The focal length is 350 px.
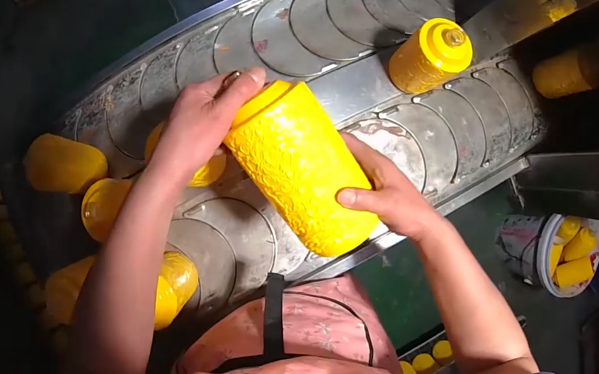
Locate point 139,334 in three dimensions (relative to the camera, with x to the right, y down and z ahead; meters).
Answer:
(-0.141, 0.125, 0.263)

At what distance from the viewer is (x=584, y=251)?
0.978 m

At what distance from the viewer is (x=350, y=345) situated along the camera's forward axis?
0.386 meters

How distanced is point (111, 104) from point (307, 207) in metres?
0.476

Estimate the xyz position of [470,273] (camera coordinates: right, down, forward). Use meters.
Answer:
(0.180, 0.086, 0.326)

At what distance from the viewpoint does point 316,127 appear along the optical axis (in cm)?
29.5

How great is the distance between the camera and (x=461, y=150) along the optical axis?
612mm

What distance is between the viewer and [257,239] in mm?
585

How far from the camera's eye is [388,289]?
1.261 meters

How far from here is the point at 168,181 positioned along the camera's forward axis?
271 millimetres

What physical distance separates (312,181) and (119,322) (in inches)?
8.03

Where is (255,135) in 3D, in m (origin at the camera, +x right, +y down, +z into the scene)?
(-0.035, -0.042, 0.276)

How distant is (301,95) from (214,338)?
0.312m

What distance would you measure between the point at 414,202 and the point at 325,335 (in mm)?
193

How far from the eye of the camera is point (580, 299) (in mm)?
1350

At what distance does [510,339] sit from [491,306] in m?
0.044

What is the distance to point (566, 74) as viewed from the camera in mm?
523
